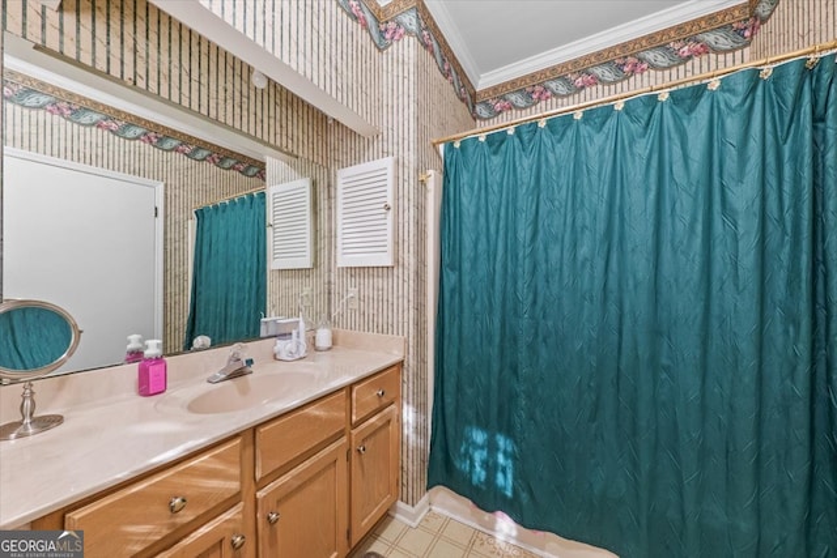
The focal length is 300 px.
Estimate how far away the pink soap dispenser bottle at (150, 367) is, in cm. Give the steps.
Edge pixels: (152, 339), (152, 396)
Actual size: about 18.7 cm
Size in the image = 396 - 339 = 57 px
Depth = focal length * actual size / size in the image = 300 * 18.7 / 57 = 98.4 cm
